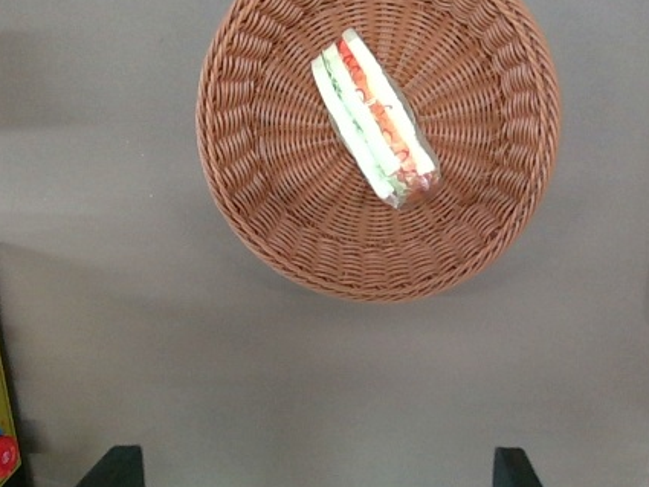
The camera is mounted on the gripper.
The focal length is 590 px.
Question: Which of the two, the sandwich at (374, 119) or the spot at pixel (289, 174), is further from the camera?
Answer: The spot at pixel (289, 174).

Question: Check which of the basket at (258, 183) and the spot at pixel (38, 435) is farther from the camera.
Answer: The spot at pixel (38, 435).

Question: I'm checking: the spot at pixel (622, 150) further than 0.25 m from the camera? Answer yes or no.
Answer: Yes.

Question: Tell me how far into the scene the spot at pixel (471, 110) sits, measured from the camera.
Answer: Approximately 0.506 m.

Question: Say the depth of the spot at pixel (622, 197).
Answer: Approximately 0.527 m.

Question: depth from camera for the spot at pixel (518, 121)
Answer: Approximately 0.489 m.

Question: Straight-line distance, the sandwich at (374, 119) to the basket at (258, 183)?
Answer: Approximately 0.147 m.

